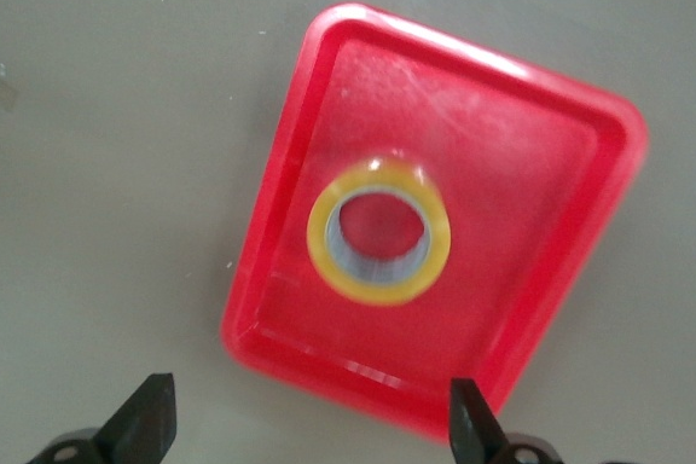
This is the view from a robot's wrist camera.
Determine whether the tape at (366, 279) is wider than 300mm.
Answer:
no
Camera distance of the tape at (366, 279)? Reply in plain English.
Answer:
Roughly 388mm.
